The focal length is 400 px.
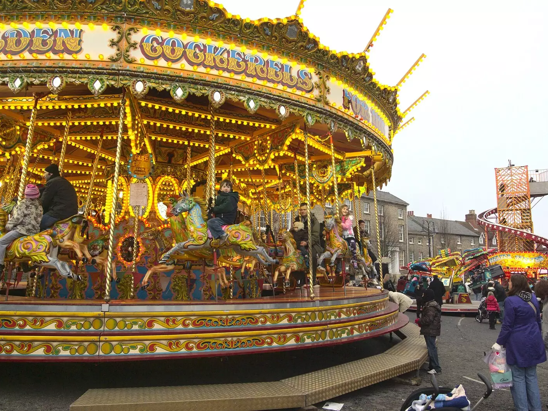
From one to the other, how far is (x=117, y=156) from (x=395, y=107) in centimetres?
759

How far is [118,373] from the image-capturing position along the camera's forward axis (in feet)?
20.8

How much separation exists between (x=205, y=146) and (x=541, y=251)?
107 feet

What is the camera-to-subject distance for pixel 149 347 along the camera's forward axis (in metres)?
5.46

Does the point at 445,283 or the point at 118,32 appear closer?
the point at 118,32

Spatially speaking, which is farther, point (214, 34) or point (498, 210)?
point (498, 210)

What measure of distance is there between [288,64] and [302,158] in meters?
4.75

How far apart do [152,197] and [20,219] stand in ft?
13.2

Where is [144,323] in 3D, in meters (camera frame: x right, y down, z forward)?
(-1.75, 1.60, 5.51)

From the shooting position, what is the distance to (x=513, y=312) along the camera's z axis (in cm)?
474

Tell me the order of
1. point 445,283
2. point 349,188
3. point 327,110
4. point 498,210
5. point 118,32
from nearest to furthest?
point 118,32, point 327,110, point 349,188, point 445,283, point 498,210

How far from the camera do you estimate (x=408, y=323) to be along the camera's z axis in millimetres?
10668

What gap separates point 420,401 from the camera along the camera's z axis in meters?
3.60

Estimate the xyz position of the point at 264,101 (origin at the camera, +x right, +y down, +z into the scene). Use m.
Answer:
(-0.17, -1.86, 7.17)

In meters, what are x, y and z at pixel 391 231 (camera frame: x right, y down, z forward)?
(12.91, 2.89, 44.01)

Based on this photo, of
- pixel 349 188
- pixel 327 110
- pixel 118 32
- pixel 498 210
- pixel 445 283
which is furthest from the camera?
pixel 498 210

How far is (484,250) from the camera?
79.5 ft

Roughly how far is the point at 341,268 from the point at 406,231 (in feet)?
132

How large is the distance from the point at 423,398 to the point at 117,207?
915 centimetres

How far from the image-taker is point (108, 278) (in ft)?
18.6

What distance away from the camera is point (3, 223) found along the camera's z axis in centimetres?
635

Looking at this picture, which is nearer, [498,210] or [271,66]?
[271,66]

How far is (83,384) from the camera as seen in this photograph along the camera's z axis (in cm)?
584
